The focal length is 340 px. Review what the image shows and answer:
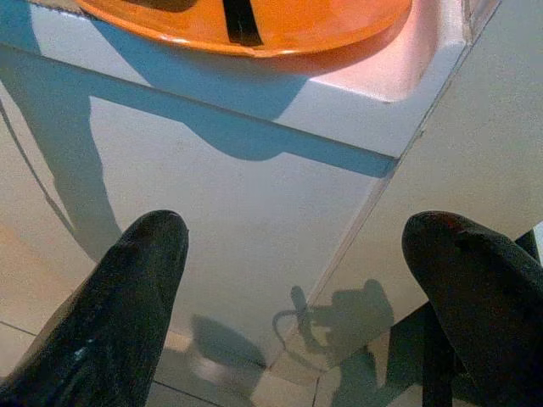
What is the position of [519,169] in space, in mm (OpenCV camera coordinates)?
(131, -16, 179)

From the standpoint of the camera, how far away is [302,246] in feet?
1.07

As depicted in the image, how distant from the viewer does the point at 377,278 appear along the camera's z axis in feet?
1.03

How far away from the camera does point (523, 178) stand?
0.599 feet

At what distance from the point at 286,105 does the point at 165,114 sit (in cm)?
10.0

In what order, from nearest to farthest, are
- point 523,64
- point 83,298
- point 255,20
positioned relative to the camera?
point 83,298
point 523,64
point 255,20

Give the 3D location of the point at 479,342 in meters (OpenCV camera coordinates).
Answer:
(0.044, 0.030, 0.071)

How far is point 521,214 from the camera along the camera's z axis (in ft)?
0.66

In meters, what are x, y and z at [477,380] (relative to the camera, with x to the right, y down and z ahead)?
(0.044, 0.038, 0.072)

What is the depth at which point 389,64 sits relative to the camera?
18.3 centimetres

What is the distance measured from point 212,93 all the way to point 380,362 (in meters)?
0.81

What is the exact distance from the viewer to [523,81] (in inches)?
5.78

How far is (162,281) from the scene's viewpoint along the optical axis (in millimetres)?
80

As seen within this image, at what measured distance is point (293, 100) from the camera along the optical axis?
189mm

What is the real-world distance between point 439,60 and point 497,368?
0.13 meters

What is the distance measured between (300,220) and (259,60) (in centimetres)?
15.1

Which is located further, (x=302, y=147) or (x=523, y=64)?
(x=302, y=147)

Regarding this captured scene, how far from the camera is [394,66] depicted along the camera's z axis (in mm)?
181

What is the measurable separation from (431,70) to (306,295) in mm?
305

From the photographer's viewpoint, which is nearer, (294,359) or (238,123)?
(238,123)

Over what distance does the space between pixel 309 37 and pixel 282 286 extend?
0.988 ft

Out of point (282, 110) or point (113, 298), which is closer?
point (113, 298)

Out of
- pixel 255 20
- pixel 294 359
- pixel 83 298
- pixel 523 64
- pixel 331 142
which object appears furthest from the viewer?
pixel 294 359
